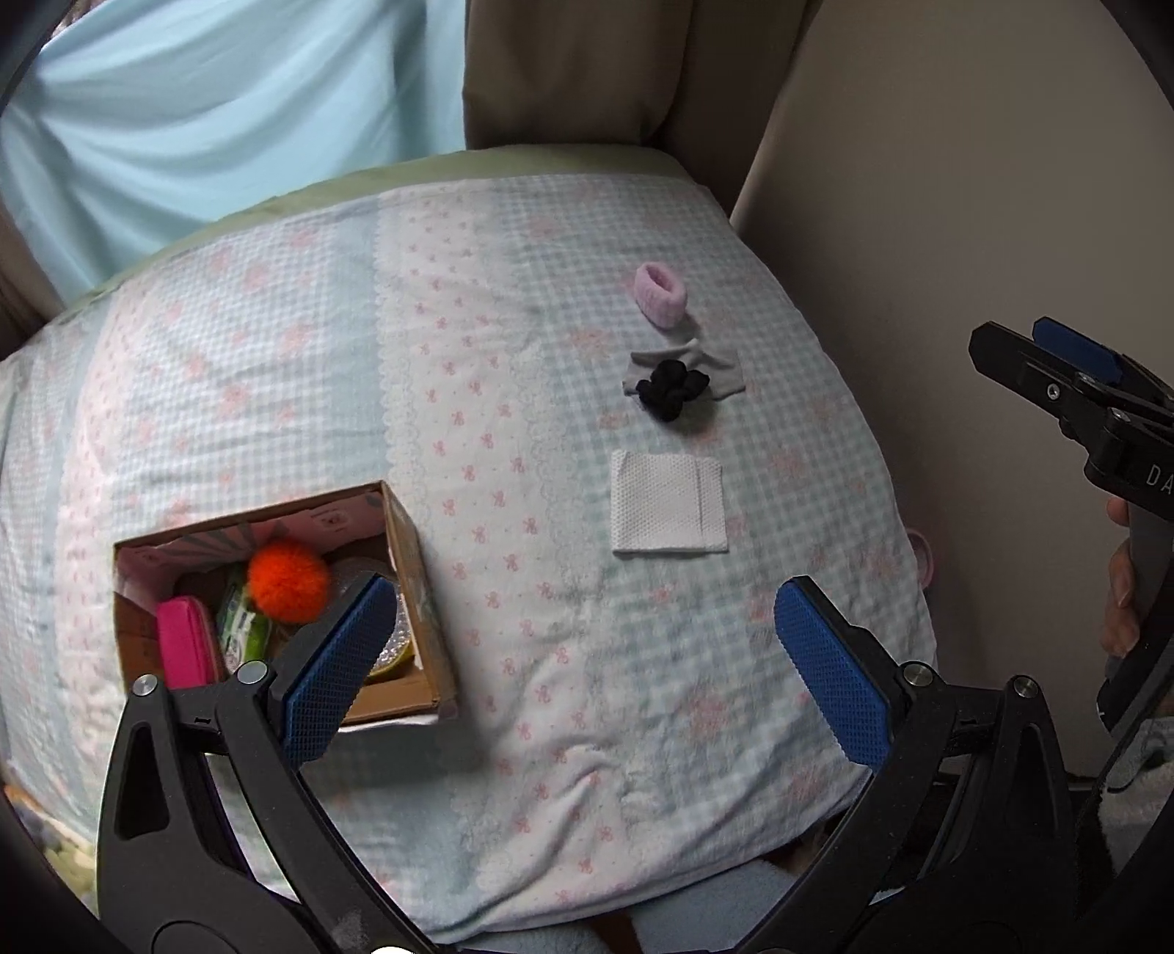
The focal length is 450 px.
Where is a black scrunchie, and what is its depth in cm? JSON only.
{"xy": [672, 391], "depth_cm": 43.7}
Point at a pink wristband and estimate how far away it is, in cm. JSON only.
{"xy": [661, 294], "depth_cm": 47.7}
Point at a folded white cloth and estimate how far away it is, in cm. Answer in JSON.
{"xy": [665, 503], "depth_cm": 42.1}
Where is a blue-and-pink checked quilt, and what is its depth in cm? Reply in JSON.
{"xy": [514, 331], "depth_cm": 49.3}
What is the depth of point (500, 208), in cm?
57.3
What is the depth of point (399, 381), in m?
0.449
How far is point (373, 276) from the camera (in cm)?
50.3
